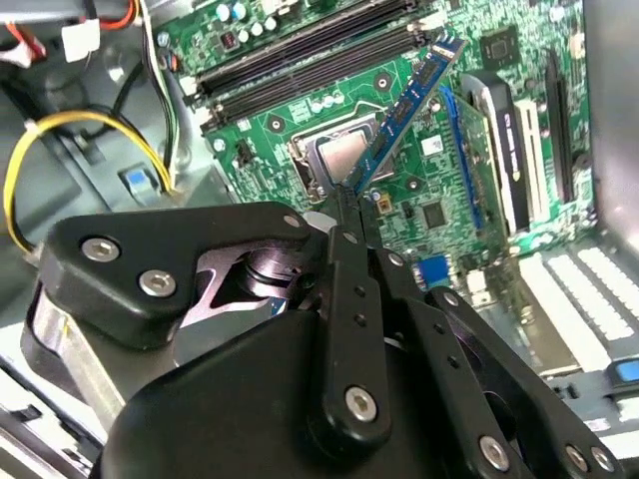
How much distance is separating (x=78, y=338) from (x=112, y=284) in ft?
0.042

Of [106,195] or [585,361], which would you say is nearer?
[585,361]

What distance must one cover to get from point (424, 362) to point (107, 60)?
0.280 meters

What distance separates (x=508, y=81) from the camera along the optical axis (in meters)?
0.247

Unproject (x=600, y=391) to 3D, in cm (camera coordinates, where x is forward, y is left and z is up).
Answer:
(20.6, -14.8, -8.2)

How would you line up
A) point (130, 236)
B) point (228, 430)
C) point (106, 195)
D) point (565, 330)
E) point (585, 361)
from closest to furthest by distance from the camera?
1. point (228, 430)
2. point (130, 236)
3. point (585, 361)
4. point (565, 330)
5. point (106, 195)

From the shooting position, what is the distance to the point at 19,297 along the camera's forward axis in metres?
0.220

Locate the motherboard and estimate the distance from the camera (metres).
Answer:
[262,129], 0.272 metres

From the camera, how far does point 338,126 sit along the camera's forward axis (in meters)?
0.265

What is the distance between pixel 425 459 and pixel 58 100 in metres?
0.320

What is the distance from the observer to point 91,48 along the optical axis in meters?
0.187

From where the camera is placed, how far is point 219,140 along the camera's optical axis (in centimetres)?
27.6

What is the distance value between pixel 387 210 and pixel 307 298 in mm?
195

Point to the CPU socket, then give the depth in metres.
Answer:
(339,154), 0.272 metres

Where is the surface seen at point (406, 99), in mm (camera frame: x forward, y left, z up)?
(178, -40, 62)

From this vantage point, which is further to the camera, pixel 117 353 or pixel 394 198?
pixel 394 198

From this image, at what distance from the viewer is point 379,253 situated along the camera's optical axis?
13.2 cm

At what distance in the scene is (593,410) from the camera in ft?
0.654

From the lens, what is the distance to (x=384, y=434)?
6.2 centimetres
